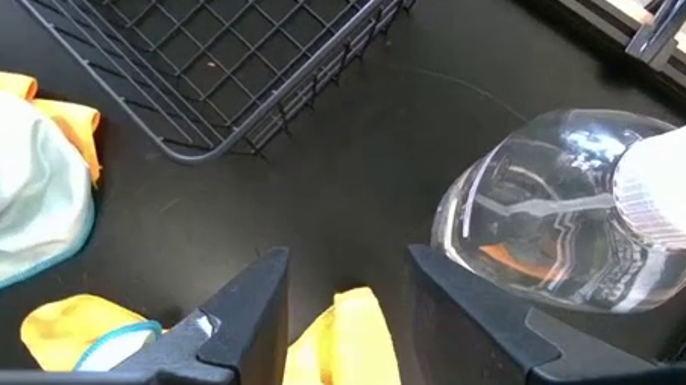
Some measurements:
(1) Tell the distance of the fingers tips to the orange towel near (339, 358). Give it in centimetres. Return JSON.
Solution: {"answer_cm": 22.1}
